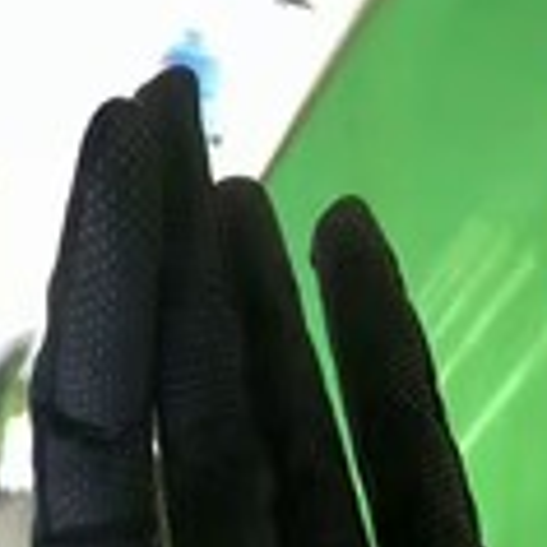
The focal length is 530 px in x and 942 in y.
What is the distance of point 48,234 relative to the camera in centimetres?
26.7

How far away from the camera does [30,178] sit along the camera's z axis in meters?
0.233

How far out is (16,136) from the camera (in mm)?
213

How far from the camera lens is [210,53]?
0.299m

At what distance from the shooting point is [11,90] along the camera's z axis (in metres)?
0.198
